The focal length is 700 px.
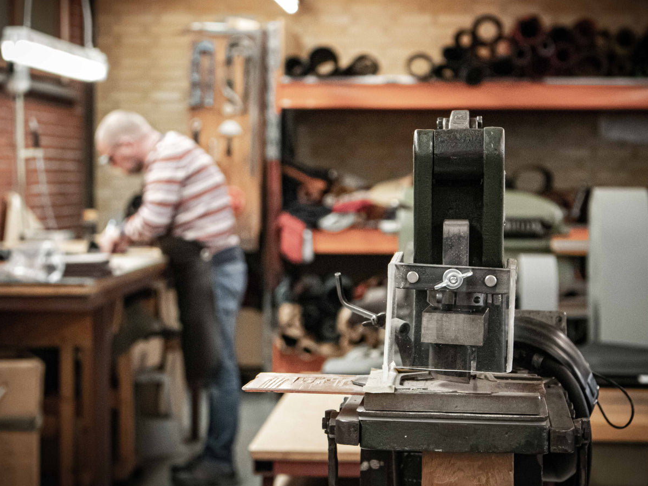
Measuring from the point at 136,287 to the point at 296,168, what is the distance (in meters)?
1.69

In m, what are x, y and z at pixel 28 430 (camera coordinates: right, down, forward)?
(-1.09, 0.69, 2.63)

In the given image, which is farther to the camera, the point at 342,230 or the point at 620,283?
the point at 342,230

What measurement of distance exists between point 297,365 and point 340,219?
96cm

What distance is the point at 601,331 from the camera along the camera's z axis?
226 cm

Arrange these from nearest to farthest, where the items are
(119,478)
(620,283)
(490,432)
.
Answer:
(490,432) < (620,283) < (119,478)

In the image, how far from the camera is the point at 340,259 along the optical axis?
5355mm

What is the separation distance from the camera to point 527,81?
4378 millimetres

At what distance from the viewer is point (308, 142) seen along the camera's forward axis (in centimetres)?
549

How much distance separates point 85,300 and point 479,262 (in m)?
2.01

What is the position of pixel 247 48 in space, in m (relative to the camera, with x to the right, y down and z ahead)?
(-0.53, -1.34, 4.85)

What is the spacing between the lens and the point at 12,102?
4478 mm

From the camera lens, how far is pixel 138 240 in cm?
347

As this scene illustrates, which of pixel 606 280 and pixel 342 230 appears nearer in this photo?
pixel 606 280

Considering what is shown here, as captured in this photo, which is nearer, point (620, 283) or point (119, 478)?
point (620, 283)

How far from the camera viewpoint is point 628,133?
16.7ft

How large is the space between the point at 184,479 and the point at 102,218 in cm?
288

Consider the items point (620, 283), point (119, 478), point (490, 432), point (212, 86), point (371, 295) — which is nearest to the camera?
point (490, 432)

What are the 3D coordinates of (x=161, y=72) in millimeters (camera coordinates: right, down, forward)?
(-1276, -1344, 5575)

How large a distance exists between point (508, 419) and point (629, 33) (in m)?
4.20

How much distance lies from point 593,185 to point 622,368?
139 inches

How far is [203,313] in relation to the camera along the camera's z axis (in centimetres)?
347

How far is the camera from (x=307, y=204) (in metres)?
4.77
